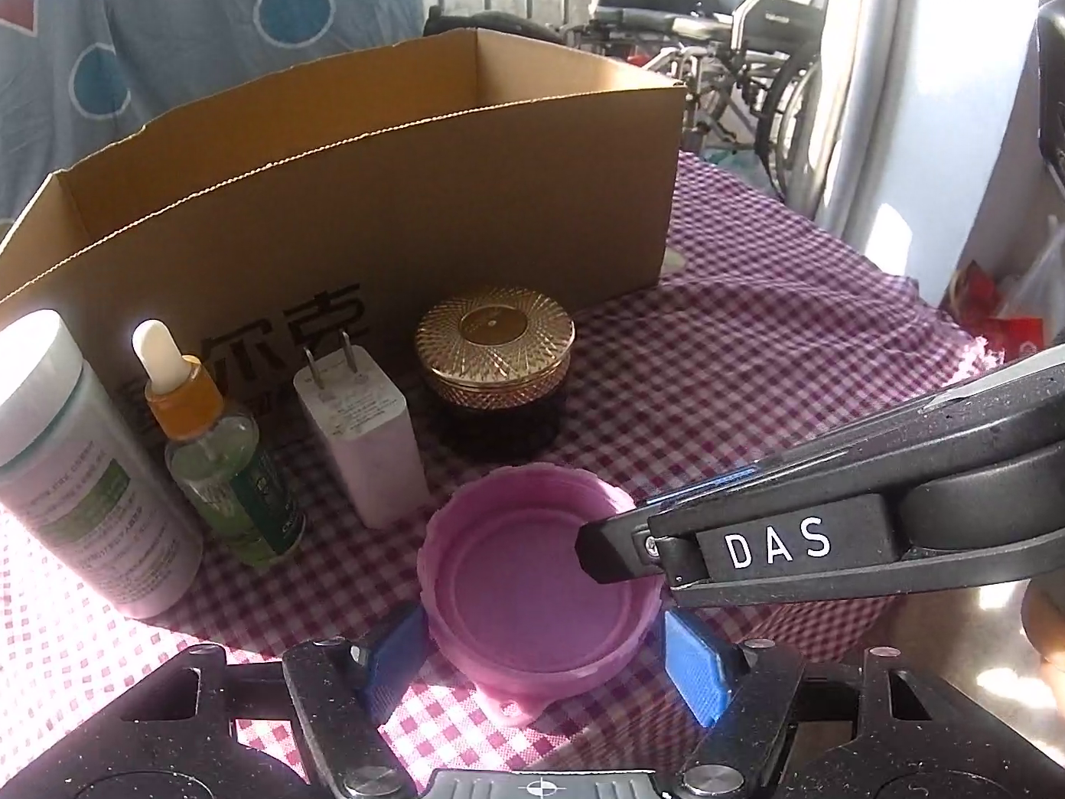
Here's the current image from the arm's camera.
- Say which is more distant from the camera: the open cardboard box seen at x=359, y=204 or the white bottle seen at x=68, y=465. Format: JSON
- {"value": "open cardboard box"}
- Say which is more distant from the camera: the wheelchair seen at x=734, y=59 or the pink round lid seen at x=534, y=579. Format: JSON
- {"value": "wheelchair"}
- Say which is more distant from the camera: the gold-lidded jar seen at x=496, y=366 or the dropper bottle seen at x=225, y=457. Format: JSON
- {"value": "gold-lidded jar"}
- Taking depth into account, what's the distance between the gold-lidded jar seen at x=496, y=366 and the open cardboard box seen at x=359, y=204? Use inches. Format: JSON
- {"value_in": 2.8}
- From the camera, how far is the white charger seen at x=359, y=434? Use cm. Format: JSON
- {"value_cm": 15.6}
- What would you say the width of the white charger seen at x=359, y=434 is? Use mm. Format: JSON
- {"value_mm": 27}
